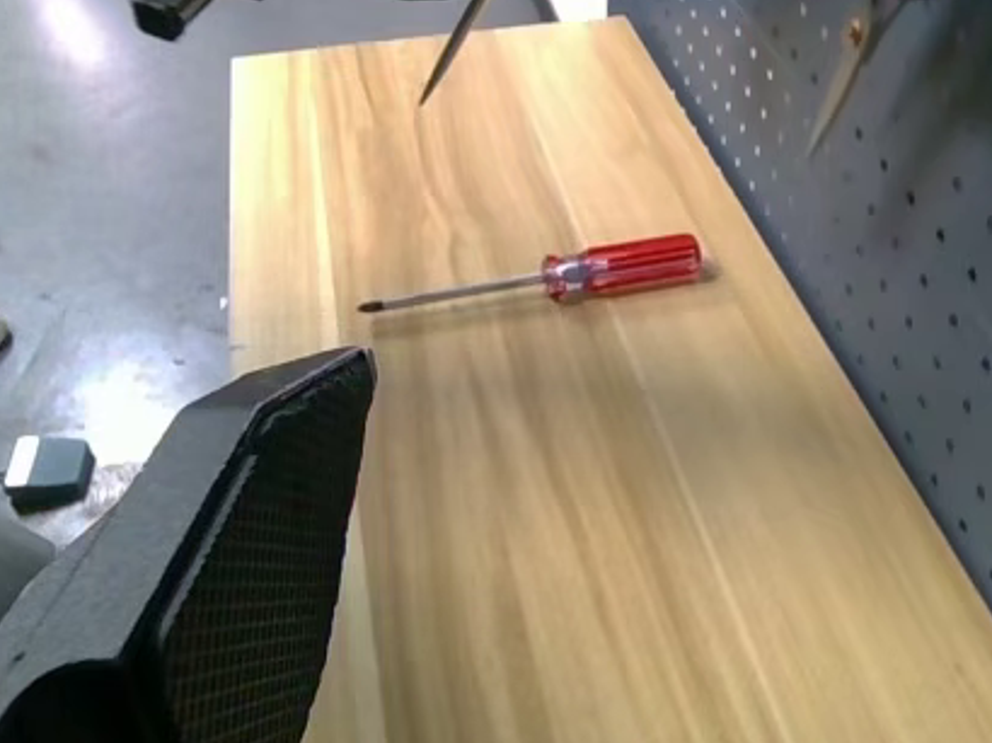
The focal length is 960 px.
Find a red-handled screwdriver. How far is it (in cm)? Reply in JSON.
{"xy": [661, 262], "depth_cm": 50.7}
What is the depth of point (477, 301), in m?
0.499
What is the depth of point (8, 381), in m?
1.303
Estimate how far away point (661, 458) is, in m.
0.426
